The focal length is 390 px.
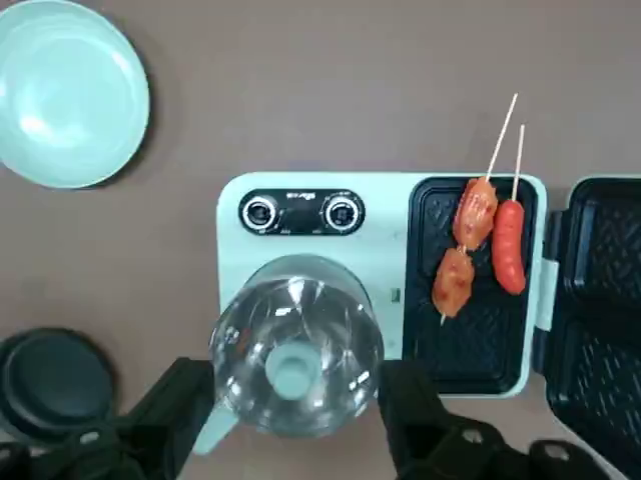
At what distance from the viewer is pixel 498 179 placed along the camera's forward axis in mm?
406

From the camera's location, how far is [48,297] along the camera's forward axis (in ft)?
1.592

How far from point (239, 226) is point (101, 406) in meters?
0.320

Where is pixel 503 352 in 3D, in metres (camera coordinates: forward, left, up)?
(0.441, -0.206, -0.124)

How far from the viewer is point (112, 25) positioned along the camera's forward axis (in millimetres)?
432

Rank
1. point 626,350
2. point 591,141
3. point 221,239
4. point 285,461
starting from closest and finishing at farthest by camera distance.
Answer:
point 626,350 → point 221,239 → point 591,141 → point 285,461

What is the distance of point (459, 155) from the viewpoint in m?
0.453

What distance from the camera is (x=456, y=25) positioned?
1.408 ft

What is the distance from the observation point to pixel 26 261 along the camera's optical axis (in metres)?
0.478

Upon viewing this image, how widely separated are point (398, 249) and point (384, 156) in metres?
0.115

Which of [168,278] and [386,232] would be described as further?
[168,278]

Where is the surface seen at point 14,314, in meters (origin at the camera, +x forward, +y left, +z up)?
(0.489, 0.394, -0.090)

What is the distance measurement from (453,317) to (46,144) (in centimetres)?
50.8

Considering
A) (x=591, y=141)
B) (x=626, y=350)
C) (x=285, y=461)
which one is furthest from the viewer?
(x=285, y=461)

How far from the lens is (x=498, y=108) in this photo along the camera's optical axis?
44.3 cm

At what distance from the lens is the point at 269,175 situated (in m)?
0.407

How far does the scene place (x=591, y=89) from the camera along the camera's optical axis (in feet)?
1.437

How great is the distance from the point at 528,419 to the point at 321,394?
0.339m

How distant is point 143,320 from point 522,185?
1.551 feet

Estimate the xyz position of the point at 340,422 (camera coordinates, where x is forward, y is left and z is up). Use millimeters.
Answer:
(345, -15, -160)

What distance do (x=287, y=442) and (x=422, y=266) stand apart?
0.988 ft

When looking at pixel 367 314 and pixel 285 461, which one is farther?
pixel 285 461

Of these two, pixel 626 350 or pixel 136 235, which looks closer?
pixel 626 350
